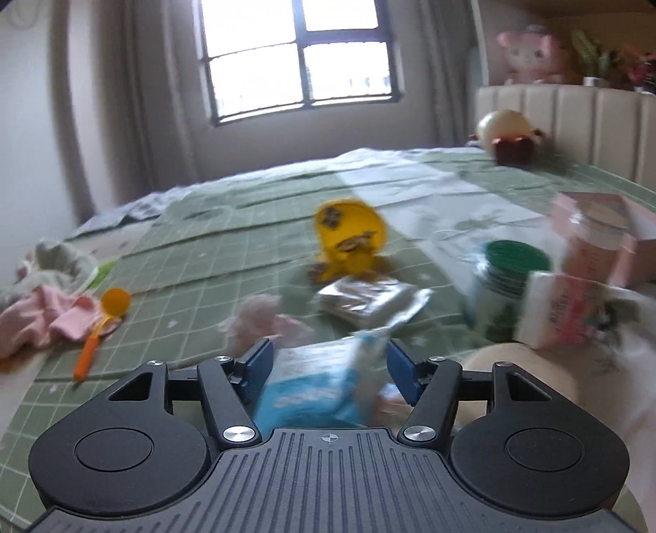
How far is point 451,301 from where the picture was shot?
0.299 meters

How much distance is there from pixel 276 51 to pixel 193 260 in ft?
6.539

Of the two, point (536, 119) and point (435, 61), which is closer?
point (536, 119)

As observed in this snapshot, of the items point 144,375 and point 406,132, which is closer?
point 144,375

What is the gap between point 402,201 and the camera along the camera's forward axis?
1.980ft

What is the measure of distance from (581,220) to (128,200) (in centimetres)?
208.9

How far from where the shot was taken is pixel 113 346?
281mm

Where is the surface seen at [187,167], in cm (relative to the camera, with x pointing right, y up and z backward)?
(-94.1, 68.3, -180.6)

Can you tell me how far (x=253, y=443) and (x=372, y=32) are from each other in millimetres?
2476

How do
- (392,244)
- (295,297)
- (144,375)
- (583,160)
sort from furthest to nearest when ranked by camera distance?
(583,160) > (392,244) > (295,297) > (144,375)

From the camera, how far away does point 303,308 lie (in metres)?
0.313

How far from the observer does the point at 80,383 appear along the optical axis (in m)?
0.226

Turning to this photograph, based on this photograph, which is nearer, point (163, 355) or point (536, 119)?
point (163, 355)

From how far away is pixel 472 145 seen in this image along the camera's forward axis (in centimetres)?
123.5

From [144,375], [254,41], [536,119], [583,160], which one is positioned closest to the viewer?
[144,375]

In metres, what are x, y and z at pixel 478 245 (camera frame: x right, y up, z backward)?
(0.213, 0.035, -0.402)

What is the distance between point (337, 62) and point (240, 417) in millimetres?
2325

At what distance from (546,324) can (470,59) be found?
221.2cm

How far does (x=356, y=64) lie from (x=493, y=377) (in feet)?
7.647

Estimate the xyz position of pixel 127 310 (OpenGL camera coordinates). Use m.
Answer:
(-0.271, -0.054, -0.346)

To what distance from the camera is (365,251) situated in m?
0.357

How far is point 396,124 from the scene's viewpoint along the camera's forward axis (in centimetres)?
201.9

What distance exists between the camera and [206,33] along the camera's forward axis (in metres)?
1.588
